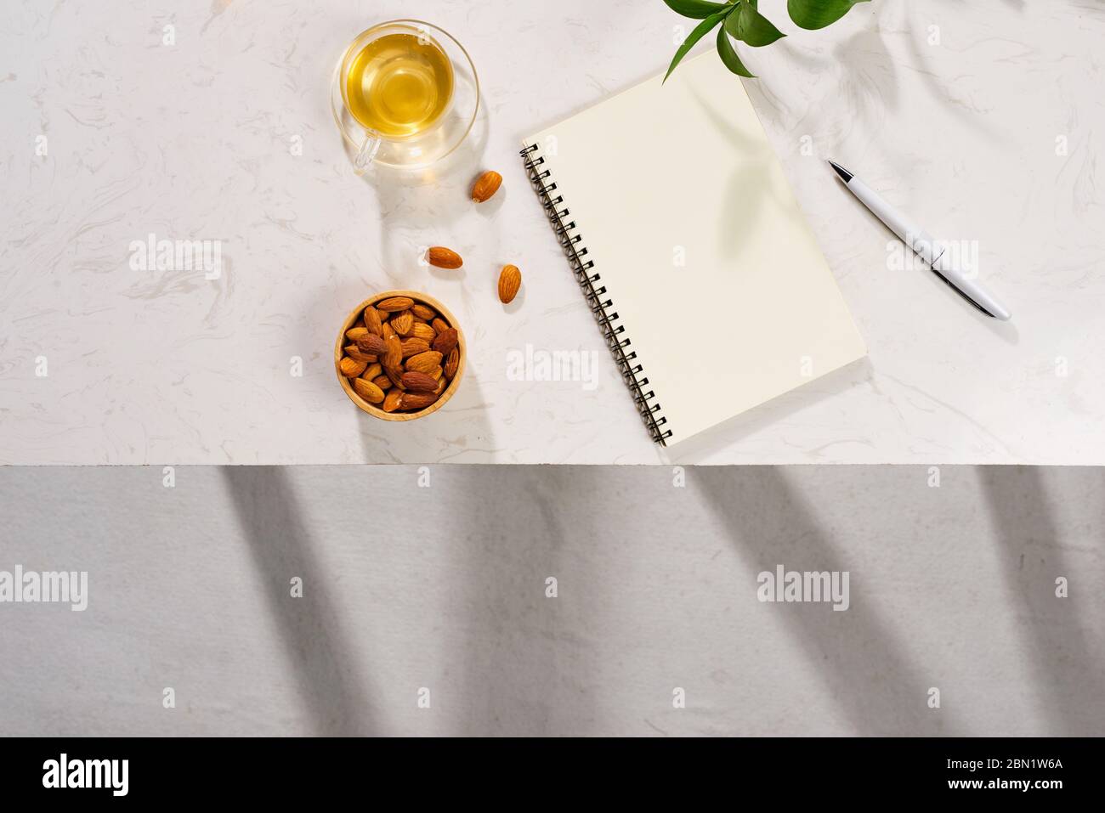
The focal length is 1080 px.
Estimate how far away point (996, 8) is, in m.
0.660
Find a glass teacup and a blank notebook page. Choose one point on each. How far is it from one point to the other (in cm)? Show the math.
Glass teacup: pixel (404, 95), depth ≈ 64.0 cm
Blank notebook page: pixel (699, 245), depth ≈ 65.5 cm
Difference in the image plane ≈ 19.7 cm
Depth difference = 65.5 - 64.0 = 1.5 cm
Straight-line distance = √(difference in the image plane² + depth difference²) = √(19.7² + 1.5²) = 19.8 cm
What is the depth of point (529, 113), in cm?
65.6
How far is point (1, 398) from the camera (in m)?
0.659
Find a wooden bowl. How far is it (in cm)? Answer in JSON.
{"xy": [345, 341], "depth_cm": 62.8}
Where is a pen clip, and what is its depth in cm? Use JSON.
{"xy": [961, 291], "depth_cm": 65.9}
